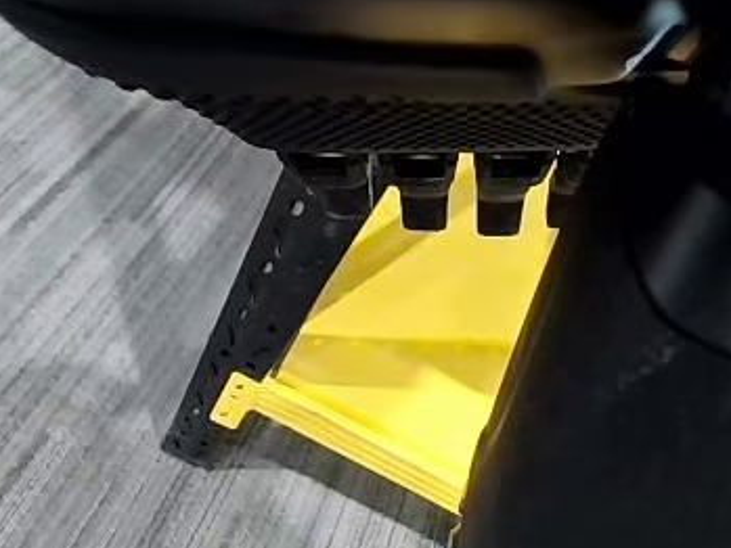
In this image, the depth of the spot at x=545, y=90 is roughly 6 cm.
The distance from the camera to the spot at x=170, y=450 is 60 cm.
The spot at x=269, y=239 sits 39 cm from the camera.
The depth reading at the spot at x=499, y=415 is 8 cm.
